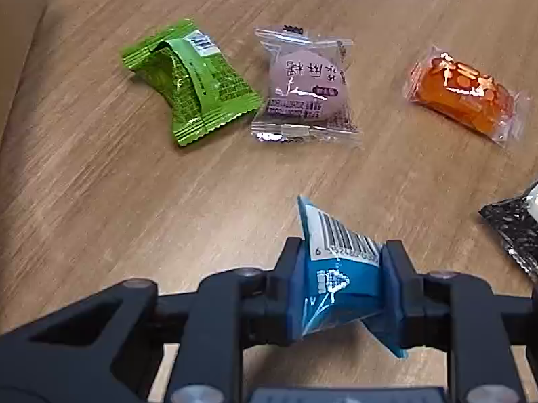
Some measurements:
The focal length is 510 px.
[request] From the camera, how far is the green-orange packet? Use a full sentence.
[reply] From the lens, the green-orange packet is about 22.6 cm away.
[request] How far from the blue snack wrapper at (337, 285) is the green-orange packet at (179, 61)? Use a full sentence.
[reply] distance from the green-orange packet at (179, 61) to the blue snack wrapper at (337, 285) is roughly 14.1 cm
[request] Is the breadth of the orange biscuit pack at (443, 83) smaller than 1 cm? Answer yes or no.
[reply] No
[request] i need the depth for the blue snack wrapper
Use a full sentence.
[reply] From where the picture was taken, the blue snack wrapper is about 13.3 cm away.
